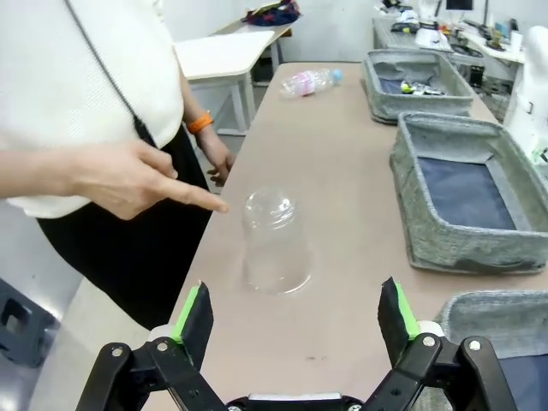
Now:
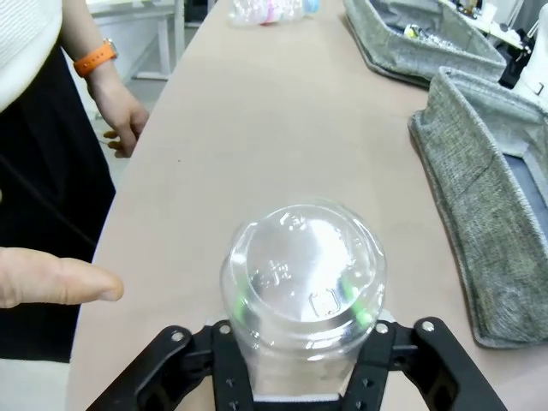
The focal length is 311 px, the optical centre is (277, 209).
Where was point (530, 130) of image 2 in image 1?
[491, 142]
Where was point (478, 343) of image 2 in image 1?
[412, 266]
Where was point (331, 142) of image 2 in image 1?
[336, 167]
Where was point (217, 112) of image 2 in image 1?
[273, 156]
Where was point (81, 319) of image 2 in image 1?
[200, 248]
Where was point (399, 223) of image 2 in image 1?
[369, 205]
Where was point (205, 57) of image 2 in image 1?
[266, 123]
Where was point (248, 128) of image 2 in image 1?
[290, 163]
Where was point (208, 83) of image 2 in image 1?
[268, 139]
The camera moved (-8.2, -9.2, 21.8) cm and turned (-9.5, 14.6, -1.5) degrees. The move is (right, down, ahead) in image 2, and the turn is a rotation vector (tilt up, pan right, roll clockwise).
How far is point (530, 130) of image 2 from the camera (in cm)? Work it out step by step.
Match in image 1: (491, 142)
Lens distortion: too large to triangulate
Depth ~ 32.8 cm
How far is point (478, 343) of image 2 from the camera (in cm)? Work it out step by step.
Match in image 1: (412, 266)
Lens distortion: too large to triangulate
Depth ~ 19.0 cm
